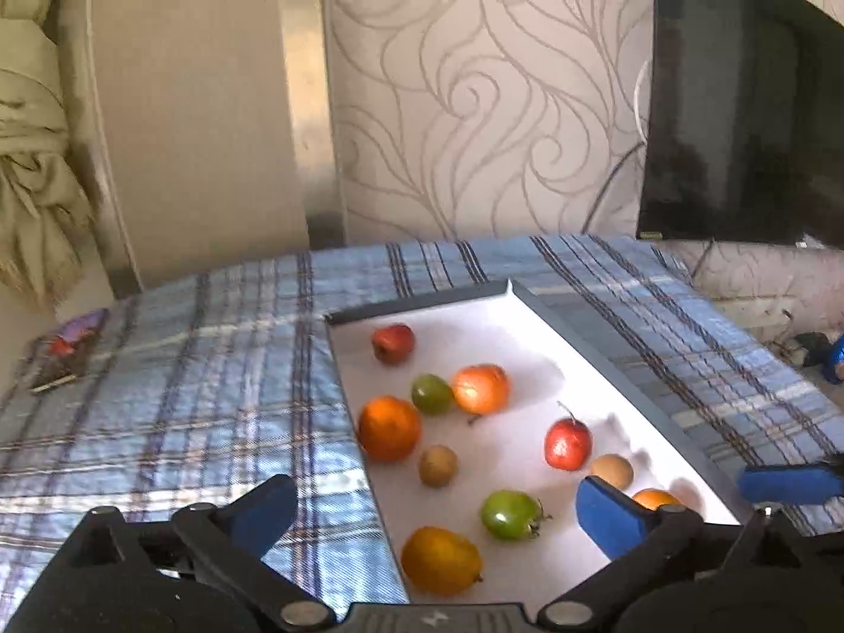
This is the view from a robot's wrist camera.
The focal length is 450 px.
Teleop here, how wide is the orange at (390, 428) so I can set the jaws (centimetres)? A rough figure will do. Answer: My estimate is 4 centimetres.
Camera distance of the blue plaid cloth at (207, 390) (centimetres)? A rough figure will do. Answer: Around 35 centimetres.
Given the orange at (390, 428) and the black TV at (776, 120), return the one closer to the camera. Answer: The orange is in front.
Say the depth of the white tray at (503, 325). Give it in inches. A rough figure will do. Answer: Maybe 16 inches.
